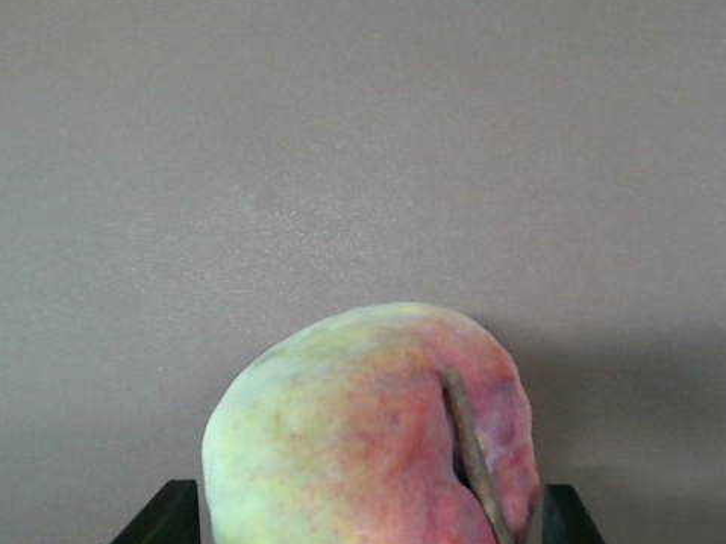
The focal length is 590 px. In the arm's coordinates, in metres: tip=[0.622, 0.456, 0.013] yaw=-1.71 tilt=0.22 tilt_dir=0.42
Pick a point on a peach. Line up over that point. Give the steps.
Peach: pixel (375, 481)
Spot straight below the gripper: (375, 497)
Offset right in the image ≈ 0.010 m
Offset up in the image ≈ 0.021 m
Image right, in the arm's axes = (cos(yaw), sin(yaw)) = (cos(-1.71), sin(-1.71)) = (-0.139, -0.990)
Image up, in the arm's axes = (-sin(yaw), cos(yaw)) = (0.990, -0.139)
Move = offset right × image right + offset up × image up = 0.010 × (-0.139, -0.990) + 0.021 × (0.990, -0.139) = (0.019, -0.013) m
New position = tip + move = (0.622, 0.456) + (0.019, -0.013) = (0.641, 0.443) m
Length of the move = √(0.019² + (-0.013)²) = 0.023 m
Lined up already (within 0.02 m)? 0.023 ≥ 0.02, so no
